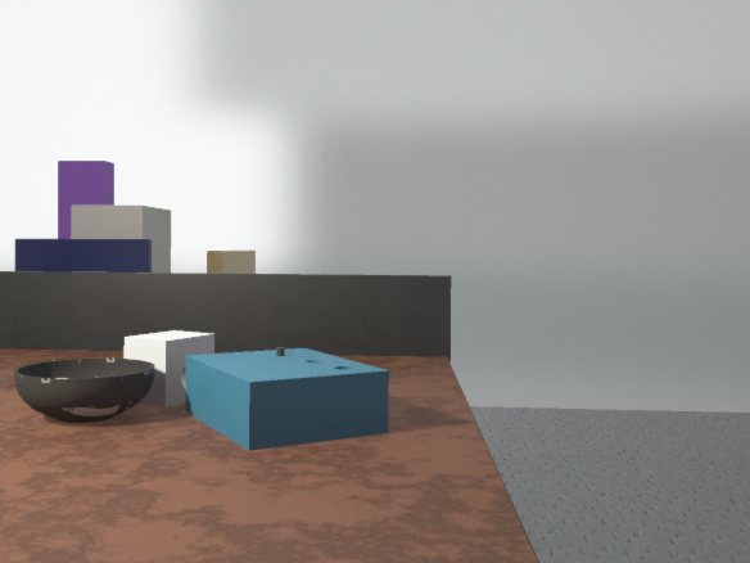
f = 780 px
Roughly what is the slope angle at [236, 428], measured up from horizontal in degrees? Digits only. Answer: 90
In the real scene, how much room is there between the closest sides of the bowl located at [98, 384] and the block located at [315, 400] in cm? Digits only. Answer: 3.7
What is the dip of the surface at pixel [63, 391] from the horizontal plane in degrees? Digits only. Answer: 80
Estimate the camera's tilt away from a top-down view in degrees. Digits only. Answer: 87
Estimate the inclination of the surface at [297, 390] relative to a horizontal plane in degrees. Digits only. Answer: 90
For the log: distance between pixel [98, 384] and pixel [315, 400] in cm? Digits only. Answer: 23.8
